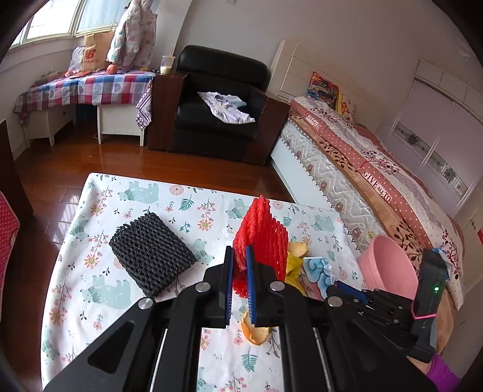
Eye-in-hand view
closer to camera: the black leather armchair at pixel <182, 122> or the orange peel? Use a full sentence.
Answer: In this photo, of the black leather armchair at pixel <182, 122> and the orange peel, the one closer to the camera is the orange peel.
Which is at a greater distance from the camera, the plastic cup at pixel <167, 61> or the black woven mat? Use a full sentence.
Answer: When the plastic cup at pixel <167, 61> and the black woven mat are compared by camera distance, the farther is the plastic cup.
